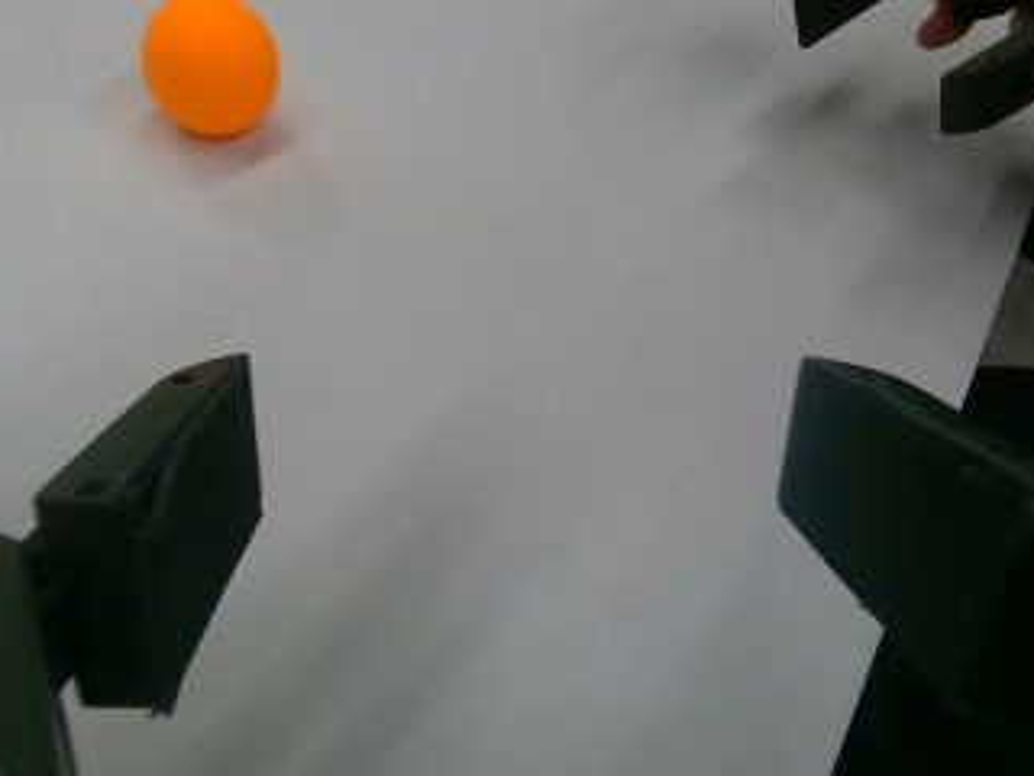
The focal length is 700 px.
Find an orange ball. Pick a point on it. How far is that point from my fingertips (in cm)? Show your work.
Where the fingertips would meet: pixel (512, 400), depth ≈ 11.2 cm
Orange ball: pixel (208, 50), depth ≈ 19.7 cm
Forward = object depth - fingertip depth = 19.7 - 11.2 = 8.5 cm
Right of the fingertips ≈ -7.8 cm
Down from the fingertips ≈ -9.8 cm
Total distance = √(forward² + right² + down²) = √(8.5² + (-7.8)² + (-9.8)²) = 15.1 cm
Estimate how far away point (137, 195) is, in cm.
20.3
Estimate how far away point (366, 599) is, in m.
0.153
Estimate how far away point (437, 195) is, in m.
0.230
